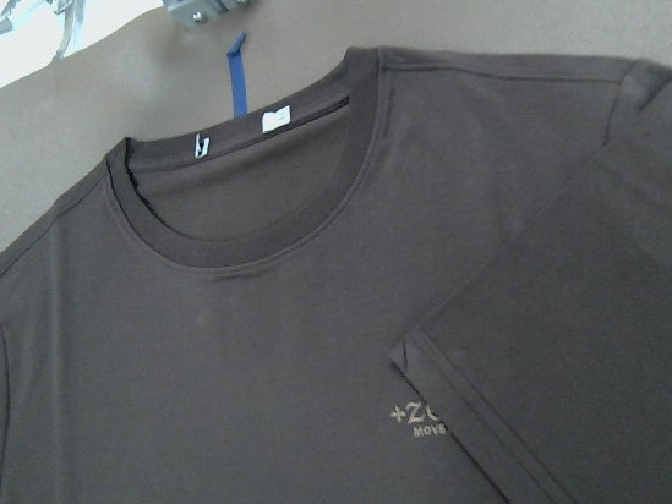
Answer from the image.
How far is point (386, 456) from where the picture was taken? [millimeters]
277

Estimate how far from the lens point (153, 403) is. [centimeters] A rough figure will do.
34

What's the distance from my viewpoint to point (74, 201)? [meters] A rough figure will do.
0.40

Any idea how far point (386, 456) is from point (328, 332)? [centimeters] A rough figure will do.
7

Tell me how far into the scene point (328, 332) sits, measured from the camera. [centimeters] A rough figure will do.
30

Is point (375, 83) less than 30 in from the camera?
Yes

